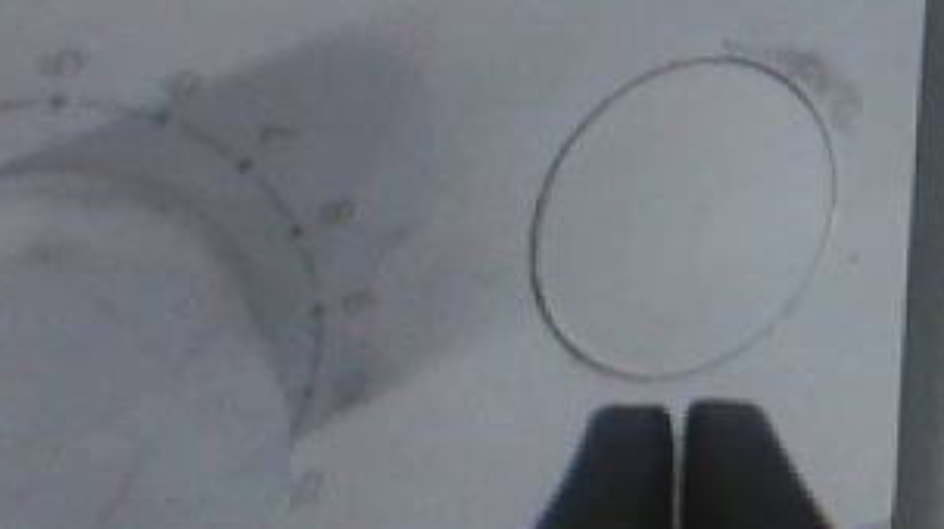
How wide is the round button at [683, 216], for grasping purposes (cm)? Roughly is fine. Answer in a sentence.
The estimated width of the round button at [683, 216] is 4 cm.

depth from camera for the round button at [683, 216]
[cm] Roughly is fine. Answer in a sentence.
The z-distance from the camera to the round button at [683, 216] is 16 cm.

